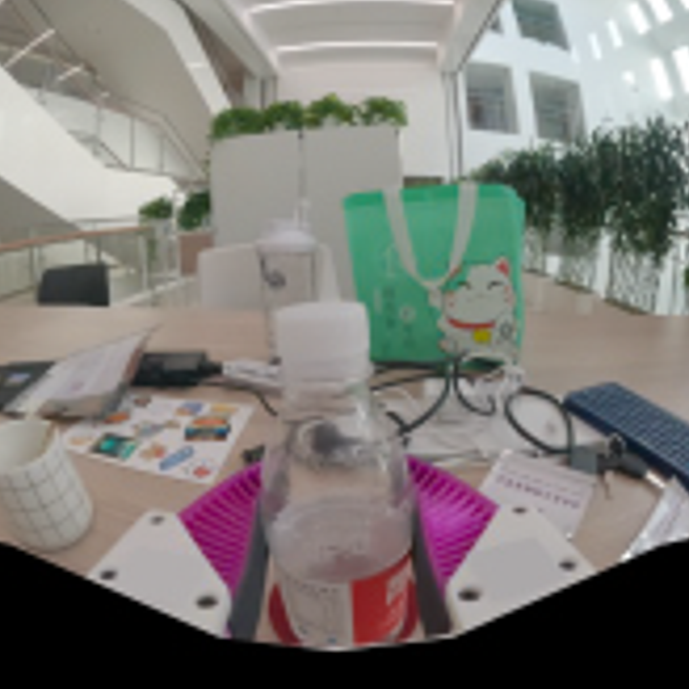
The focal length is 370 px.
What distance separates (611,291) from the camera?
101.09 inches

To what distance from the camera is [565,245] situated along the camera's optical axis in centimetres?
321.3

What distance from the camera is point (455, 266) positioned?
457 millimetres

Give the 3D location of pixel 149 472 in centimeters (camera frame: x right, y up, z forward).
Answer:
(-17.4, -11.8, 28.2)

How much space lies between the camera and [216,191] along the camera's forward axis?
2.643 m

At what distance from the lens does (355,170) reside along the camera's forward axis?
8.387ft

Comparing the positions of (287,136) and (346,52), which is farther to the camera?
(346,52)

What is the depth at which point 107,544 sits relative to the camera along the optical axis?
192mm

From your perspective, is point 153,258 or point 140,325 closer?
point 140,325

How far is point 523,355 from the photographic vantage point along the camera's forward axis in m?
0.561

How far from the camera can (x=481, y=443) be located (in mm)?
329

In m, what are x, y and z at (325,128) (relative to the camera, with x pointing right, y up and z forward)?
(-0.142, 1.659, 2.477)

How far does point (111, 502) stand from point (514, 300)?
0.508 m

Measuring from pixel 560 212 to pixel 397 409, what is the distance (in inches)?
148.52

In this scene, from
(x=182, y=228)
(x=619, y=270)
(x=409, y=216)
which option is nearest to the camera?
(x=409, y=216)

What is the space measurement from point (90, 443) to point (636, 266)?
3205 mm

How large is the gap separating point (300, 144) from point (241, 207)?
0.680m

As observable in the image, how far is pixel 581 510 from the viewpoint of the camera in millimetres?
207

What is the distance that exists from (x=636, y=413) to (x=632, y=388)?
116 mm

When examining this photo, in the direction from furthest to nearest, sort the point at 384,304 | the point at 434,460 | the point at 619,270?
the point at 619,270 > the point at 384,304 > the point at 434,460

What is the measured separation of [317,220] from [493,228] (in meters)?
2.416

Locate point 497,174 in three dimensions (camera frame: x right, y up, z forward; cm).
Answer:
(199.4, 215.2, 406.2)

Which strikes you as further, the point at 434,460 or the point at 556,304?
the point at 556,304
